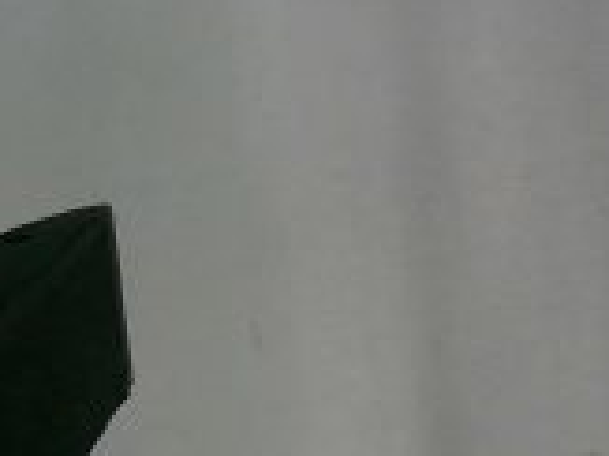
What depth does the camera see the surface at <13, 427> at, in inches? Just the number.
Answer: 3.0
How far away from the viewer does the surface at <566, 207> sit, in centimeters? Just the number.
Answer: 23.8
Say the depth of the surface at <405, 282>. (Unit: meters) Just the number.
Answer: 0.242
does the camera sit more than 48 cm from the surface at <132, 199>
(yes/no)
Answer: no
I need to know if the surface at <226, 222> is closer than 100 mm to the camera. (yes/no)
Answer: no
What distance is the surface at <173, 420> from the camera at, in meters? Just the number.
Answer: 0.247
